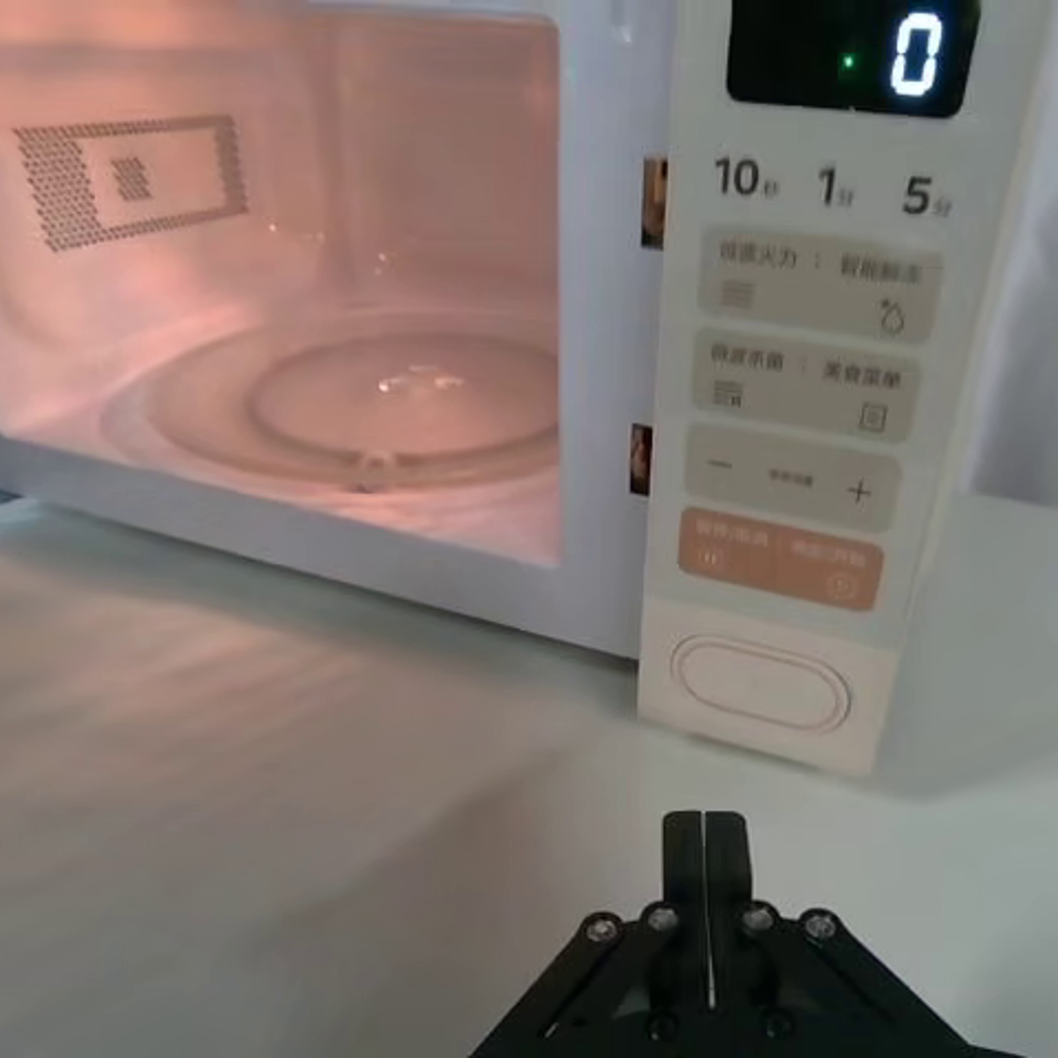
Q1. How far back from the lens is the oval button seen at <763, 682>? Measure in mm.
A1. 273

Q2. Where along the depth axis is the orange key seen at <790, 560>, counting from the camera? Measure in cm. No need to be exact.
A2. 25

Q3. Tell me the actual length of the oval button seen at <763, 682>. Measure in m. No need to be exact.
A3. 0.06

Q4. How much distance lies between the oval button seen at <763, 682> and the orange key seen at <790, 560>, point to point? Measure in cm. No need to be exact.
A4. 5

